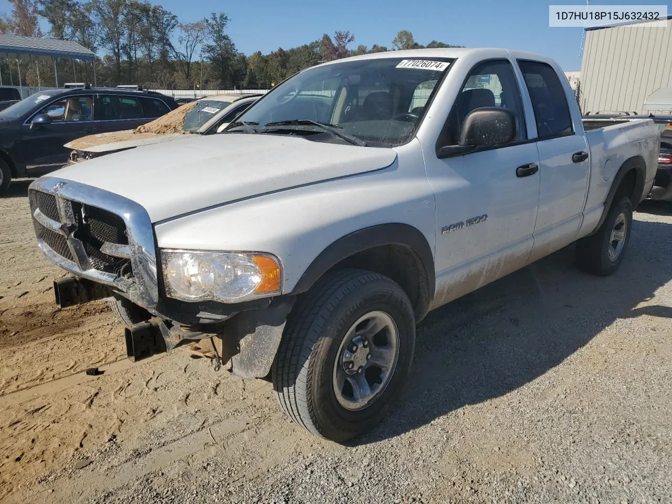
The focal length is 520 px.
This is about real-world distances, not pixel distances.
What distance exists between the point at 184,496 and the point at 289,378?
71 cm

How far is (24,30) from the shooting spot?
159 ft

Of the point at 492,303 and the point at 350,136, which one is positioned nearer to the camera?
the point at 350,136

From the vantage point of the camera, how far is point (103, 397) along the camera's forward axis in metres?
3.12

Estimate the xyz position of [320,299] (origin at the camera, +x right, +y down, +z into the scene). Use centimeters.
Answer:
(-7, 22, 243)

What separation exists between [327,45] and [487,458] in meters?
60.3

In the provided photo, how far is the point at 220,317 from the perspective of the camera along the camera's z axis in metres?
2.20

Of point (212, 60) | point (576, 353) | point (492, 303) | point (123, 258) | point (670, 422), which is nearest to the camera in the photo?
point (123, 258)

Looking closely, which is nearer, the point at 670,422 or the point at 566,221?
the point at 670,422

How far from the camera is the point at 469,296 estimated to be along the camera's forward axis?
4730 millimetres

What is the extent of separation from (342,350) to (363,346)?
7.5 inches

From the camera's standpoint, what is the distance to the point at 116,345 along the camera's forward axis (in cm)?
374

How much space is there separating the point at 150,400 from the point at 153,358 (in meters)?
0.53

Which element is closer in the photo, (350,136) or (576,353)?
(350,136)

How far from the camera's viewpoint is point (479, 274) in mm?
3396

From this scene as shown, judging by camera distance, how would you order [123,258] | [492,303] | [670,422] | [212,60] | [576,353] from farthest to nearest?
[212,60] → [492,303] → [576,353] → [670,422] → [123,258]

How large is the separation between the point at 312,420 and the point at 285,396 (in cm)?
18

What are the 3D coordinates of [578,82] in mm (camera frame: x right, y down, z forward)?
(11204, -7812, 24188)

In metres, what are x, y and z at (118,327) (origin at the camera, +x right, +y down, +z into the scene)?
(-1.66, 0.57, 3.99)

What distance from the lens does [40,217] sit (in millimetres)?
2811

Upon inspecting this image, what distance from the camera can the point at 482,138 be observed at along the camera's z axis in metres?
2.96

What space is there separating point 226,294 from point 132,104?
9968mm

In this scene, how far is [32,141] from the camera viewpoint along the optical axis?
9688mm
